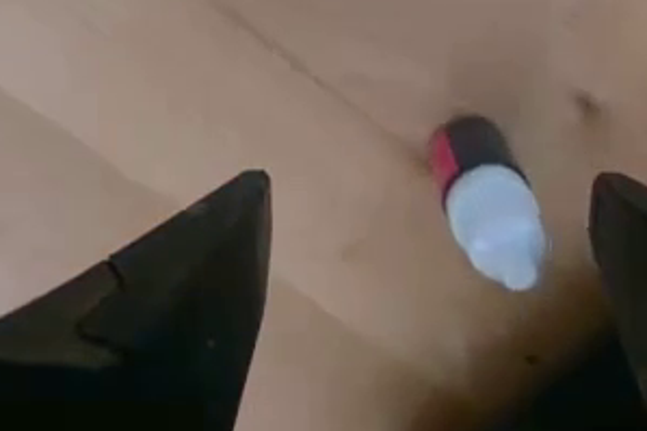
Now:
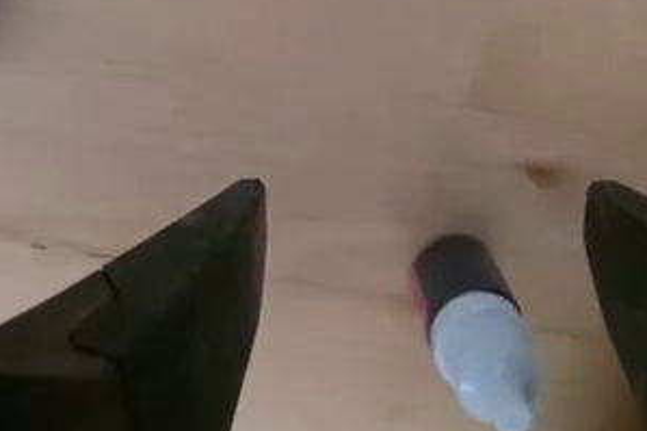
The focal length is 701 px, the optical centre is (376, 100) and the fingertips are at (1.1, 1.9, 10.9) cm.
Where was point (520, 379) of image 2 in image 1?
[527, 247]
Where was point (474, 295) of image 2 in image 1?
[502, 168]
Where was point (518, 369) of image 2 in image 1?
[529, 242]
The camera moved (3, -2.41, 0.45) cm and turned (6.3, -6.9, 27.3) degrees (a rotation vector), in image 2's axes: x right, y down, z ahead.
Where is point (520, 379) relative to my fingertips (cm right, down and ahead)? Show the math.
Match in image 1: (527, 247)
Lens distortion: small
Without the rotation = (527, 247) rotated by (-6.3, 6.9, -27.3) degrees = (693, 221)
Parallax in x = 693 - 520 = 173 px
Pixels from centre = 693 - 376 = 317 px
Depth = (focal length * move right - pixels from centre * move ahead) / parallax = (701 * 3 - 317 * 0.45) / 173 = (2103 - 142.65) / 173 = 1960.35 / 173 = 11.3 cm
Right of the camera = (x - centre x) * depth / focal length = (520 - 376) * 11.3 / 701 = 2.3 cm
Down from the camera = (y - centre y) * depth / focal length = (379 - 100) * 11.3 / 701 = 4.5 cm
From the fingertips = (right, down, depth) - fingertips = (2.3, 4.5, 11.3) - (1.1, 1.9, 10.9) = (1.2, 2.6, 0.4) cm
Between the fingers? no
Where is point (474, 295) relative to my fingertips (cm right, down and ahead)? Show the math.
Match in image 1: (502, 168)
Lens distortion: small
Without the rotation = (502, 168) rotated by (-6.3, 6.9, -27.3) degrees = (627, 158)
Parallax in x = 627 - 474 = 153 px
Pixels from centre = 627 - 376 = 251 px
Depth = (focal length * move right - pixels from centre * move ahead) / parallax = (701 * 3 - 251 * 0.45) / 153 = (2103 - 112.95) / 153 = 1990.05 / 153 = 13.0 cm
Right of the camera = (x - centre x) * depth / focal length = (474 - 376) * 13.0 / 701 = 1.8 cm
Down from the camera = (y - centre y) * depth / focal length = (295 - 100) * 13.0 / 701 = 3.6 cm
From the fingertips = (right, down, depth) - fingertips = (1.8, 3.6, 13.0) - (1.1, 1.9, 10.9) = (0.7, 1.7, 2.1) cm
Between the fingers? no
